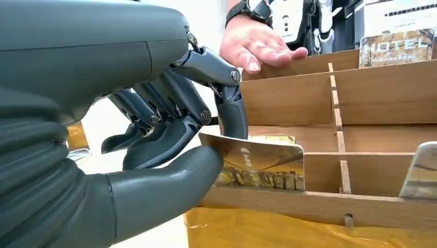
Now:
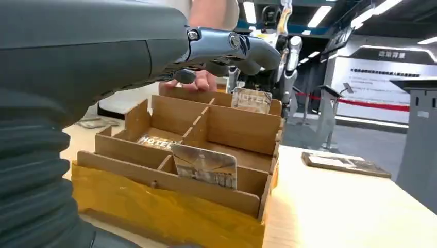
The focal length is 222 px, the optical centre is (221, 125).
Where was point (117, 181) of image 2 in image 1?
[271, 222]
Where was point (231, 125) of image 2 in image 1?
[378, 94]
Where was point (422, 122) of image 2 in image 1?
out of view
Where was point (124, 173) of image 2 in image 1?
[282, 207]
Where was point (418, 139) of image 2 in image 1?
out of view
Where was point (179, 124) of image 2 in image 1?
[286, 113]
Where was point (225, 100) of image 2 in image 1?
[347, 62]
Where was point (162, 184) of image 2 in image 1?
[369, 216]
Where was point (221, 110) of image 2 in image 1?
[357, 75]
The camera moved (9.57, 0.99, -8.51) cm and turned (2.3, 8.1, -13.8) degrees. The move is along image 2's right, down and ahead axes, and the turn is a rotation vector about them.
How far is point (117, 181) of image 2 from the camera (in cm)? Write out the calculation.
Same point in image 1: (271, 222)
Lens distortion: small
Without the rotation = (271, 222) rotated by (-2.3, -8.1, 13.8) degrees = (214, 237)
Shift in x = 214 − 117 = 97 px
Pixels from centre = 214 − 221 = -7 px
Depth = (focal length × move right − pixels from centre × move ahead) ÷ shift = (222 × 9.57 − (-7) × (-8.51)) ÷ 97 = (2124.54 − 59.57) ÷ 97 = 2064.97 ÷ 97 = 21.3 cm
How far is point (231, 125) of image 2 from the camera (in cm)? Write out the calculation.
Same point in image 1: (378, 94)
Lens distortion: small
Without the rotation = (378, 94) rotated by (-2.3, -8.1, 13.8) degrees = (336, 137)
Shift in x = 336 − 231 = 105 px
Pixels from centre = 336 − 221 = 115 px
Depth = (focal length × move right − pixels from centre × move ahead) ÷ shift = (222 × 9.57 − 115 × (-8.51)) ÷ 105 = (2124.54 − (-978.65)) ÷ 105 = 3103.19 ÷ 105 = 29.6 cm
